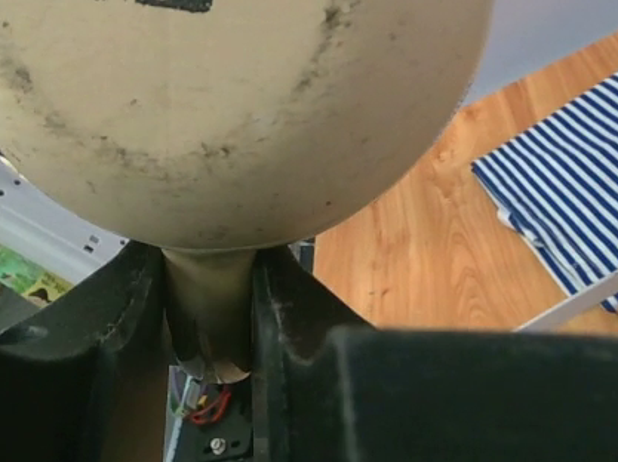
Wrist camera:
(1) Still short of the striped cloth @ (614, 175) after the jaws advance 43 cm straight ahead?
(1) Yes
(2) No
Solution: 2
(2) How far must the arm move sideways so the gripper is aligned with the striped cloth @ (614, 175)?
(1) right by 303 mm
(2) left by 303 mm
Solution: 1
